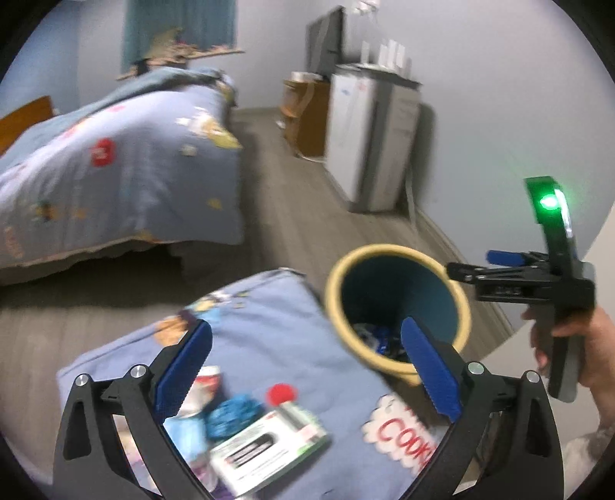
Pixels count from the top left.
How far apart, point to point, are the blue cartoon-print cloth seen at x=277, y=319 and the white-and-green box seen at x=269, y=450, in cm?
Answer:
19.6 cm
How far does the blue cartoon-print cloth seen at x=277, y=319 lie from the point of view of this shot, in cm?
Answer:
35.0 cm
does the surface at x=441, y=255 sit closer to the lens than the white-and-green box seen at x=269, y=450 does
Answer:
no
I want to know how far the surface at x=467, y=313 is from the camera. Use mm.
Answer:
336 mm
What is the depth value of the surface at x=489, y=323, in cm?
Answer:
59.6 cm
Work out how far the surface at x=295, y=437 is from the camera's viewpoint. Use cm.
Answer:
20.9 cm
